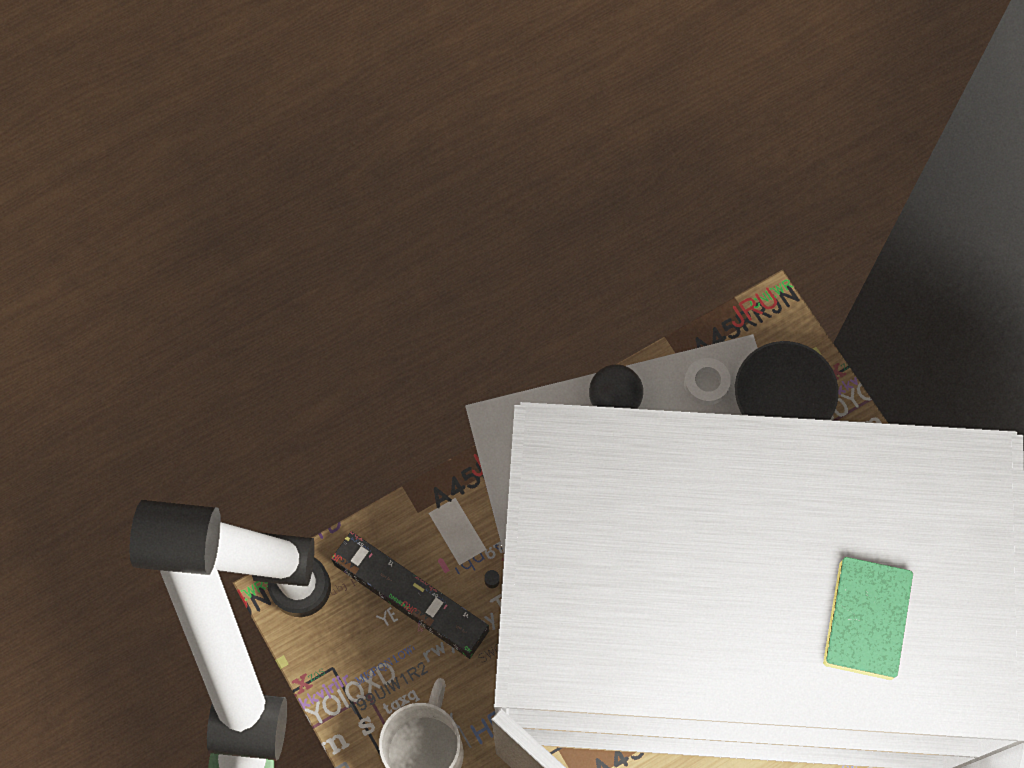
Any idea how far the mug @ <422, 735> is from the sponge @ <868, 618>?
1.9 feet
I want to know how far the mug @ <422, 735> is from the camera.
6.7 feet
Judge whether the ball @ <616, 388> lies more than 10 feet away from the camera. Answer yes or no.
no
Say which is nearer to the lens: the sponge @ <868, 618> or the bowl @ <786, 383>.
the sponge
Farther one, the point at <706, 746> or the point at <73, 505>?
the point at <73, 505>
